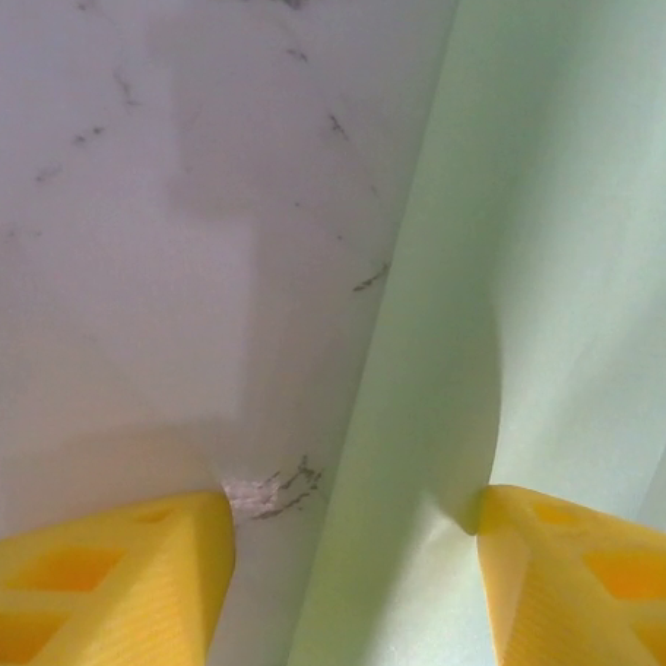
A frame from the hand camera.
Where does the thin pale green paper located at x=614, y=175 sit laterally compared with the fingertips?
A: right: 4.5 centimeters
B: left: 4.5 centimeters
A
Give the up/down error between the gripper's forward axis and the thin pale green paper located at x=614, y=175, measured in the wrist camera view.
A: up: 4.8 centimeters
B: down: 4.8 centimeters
A
